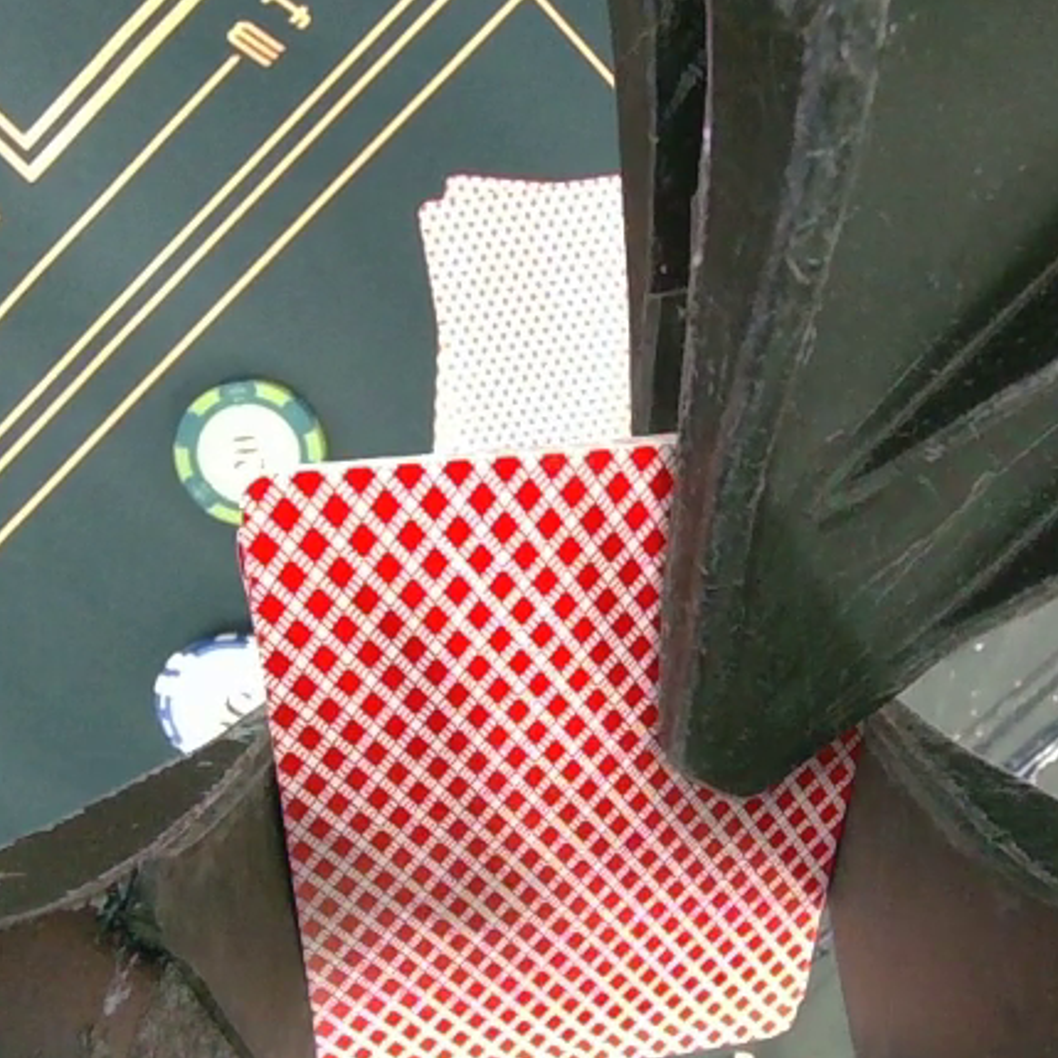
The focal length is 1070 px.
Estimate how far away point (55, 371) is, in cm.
29.2
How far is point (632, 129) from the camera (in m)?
0.093
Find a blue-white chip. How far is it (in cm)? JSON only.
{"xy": [205, 689], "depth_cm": 30.3}
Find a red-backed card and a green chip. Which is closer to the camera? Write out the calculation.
Red-backed card: at (561, 906), depth ≈ 12.0 cm
Green chip: at (250, 435), depth ≈ 29.3 cm
Compare the depths: 12.0 < 29.3
Closer to the camera: red-backed card
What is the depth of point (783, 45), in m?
0.060
